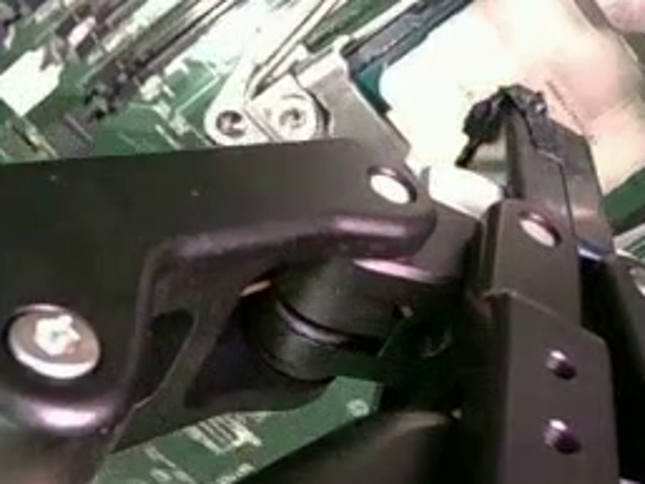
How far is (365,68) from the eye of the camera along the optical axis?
17.5cm

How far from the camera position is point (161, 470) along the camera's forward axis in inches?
9.42

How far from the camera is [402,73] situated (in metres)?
0.172

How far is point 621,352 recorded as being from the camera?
0.364 ft

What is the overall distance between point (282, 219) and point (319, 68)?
7.7 centimetres

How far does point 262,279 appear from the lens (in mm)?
113

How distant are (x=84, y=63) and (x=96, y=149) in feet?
0.080

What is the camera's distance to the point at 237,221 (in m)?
0.099

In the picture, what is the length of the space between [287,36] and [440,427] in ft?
0.339

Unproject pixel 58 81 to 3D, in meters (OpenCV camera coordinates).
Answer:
(-0.044, -0.027, 0.174)

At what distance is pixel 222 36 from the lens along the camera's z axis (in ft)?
0.586

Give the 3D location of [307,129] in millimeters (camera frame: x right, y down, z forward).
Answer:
(-2, -21, 183)

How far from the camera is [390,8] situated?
17.1cm

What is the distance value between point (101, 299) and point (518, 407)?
36mm

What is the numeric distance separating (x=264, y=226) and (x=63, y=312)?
0.087ft

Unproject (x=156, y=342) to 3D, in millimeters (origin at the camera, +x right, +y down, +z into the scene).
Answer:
(-16, 10, 102)

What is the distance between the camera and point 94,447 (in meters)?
0.076
